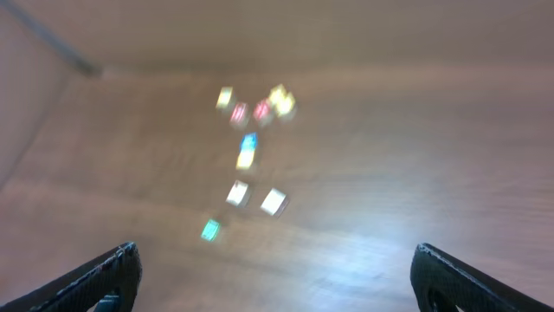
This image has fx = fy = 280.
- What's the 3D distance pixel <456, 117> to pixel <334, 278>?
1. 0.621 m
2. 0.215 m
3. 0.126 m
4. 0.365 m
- 4. 0.365 m
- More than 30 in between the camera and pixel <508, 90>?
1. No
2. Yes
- 1. No
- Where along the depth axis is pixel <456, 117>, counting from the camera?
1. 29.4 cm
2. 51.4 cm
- 2. 51.4 cm
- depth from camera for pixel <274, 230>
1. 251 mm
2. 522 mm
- 2. 522 mm
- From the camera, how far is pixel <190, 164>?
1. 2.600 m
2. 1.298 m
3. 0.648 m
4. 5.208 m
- 3. 0.648 m
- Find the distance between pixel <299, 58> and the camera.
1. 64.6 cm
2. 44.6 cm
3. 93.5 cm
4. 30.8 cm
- 1. 64.6 cm
